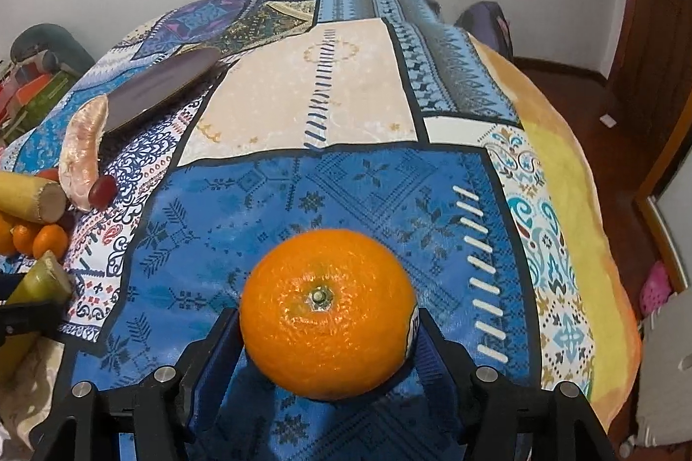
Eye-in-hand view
Which is at a greater distance from the camera, the patchwork blanket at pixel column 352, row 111 or the orange at pixel column 328, row 310? Answer in a sentence.
Answer:
Of the two, the patchwork blanket and the orange at pixel column 328, row 310, the farther is the patchwork blanket.
What's the orange at pixel column 328, row 310's width? Answer in a sentence.
Answer:
Width-wise, the orange at pixel column 328, row 310 comes in at 5.8 cm.
